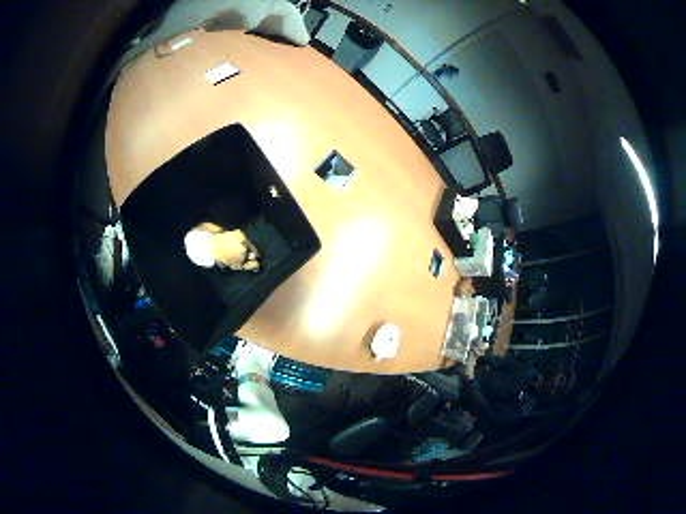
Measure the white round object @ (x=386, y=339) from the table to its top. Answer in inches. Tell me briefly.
I'd say 4.0 inches.

